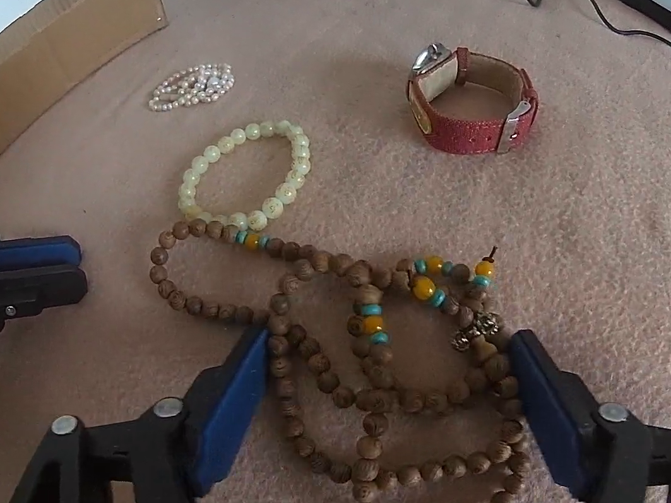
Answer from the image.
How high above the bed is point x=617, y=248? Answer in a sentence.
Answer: Measured up from the bed, point x=617, y=248 is at 0.0 centimeters.
